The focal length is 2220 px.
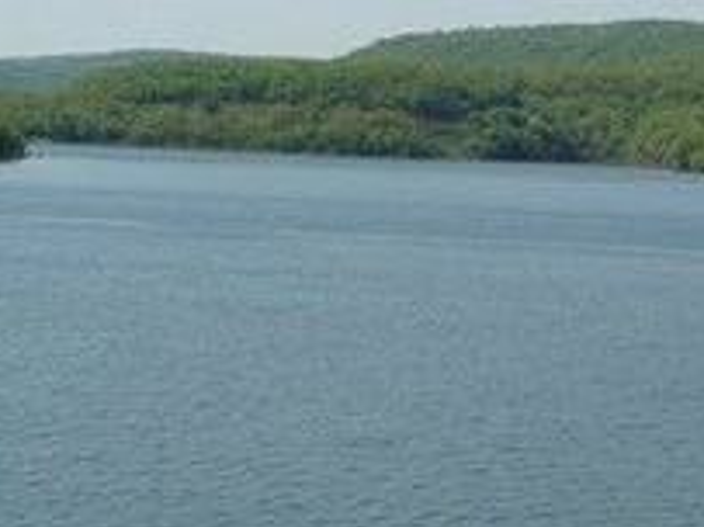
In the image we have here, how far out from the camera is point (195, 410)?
5819 cm

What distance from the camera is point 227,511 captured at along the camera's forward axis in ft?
145

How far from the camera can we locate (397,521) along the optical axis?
1715 inches

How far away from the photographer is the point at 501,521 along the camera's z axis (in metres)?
43.9

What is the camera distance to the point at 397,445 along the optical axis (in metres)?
53.2

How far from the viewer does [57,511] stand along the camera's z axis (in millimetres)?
43586

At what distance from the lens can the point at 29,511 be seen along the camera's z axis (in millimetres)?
43515

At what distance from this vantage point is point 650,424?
58.1 meters

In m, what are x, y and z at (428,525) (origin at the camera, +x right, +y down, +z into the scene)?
(1.49, 5.06, 43.27)

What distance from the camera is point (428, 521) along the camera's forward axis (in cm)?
4364
